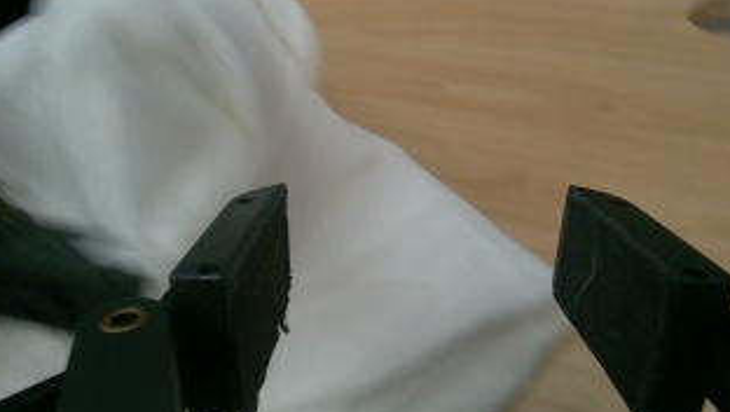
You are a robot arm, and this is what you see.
> In the actual world, the point at (445, 99) is how far from the garment at (391, 307) in centimetres? Just the number.
14.4
> Tell me the distance from the viewpoint to the garment at (391, 307). (in centimetres) Just the number.
20.6
> What depth would a depth sensor at the camera report for the point at (455, 24) in centimetres? Just the number.
35.7
> How far from the point at (567, 55) is the point at (483, 261) in centimetres? Just the number.
16.2
> Is the point at (445, 99) more than 60 centimetres from where the picture was taken? (yes/no)
no
> Depth estimate for the point at (483, 261), please. (in centimetres) Just the number.
21.1
